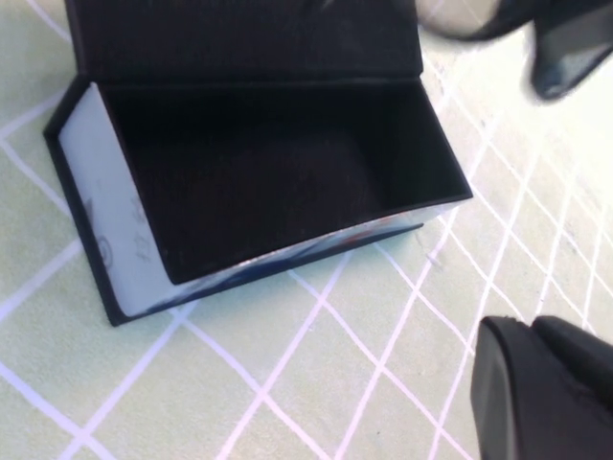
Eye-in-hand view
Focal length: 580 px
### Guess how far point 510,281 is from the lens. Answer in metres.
Depth: 0.319 metres.

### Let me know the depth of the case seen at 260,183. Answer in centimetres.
Maybe 22.7 centimetres.

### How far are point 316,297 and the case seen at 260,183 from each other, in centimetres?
Somewhere around 5.0 centimetres.

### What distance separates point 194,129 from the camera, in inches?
Roughly 8.4 inches from the viewpoint.

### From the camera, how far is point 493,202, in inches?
I'd say 13.3 inches.

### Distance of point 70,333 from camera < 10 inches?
Yes.

